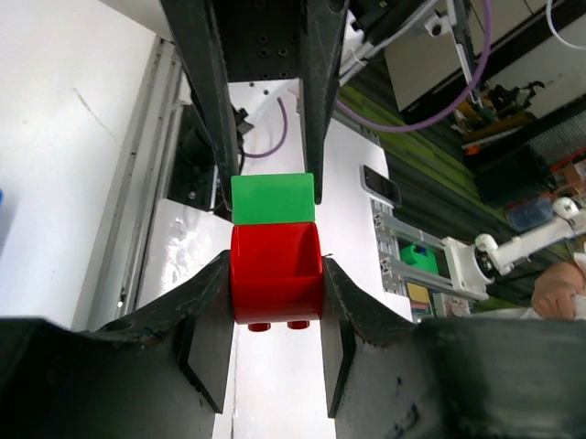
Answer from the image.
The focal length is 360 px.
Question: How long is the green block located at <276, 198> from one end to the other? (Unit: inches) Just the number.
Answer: 1.2

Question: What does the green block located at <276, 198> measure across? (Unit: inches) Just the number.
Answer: 0.7

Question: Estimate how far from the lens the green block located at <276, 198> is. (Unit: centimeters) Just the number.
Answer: 13.8

